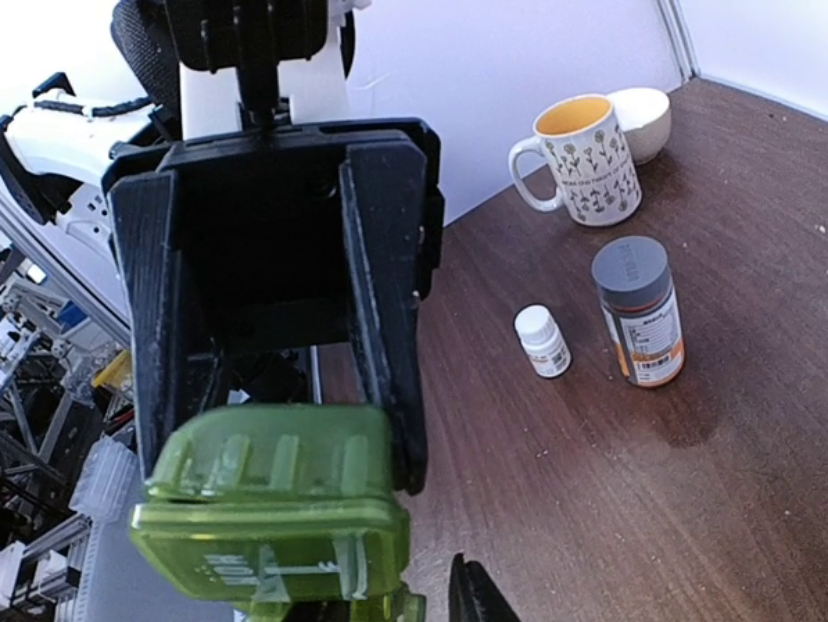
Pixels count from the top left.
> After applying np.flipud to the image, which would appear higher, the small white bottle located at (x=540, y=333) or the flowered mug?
the small white bottle
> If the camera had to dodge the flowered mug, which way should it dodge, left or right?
left
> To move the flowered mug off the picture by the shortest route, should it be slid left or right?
right
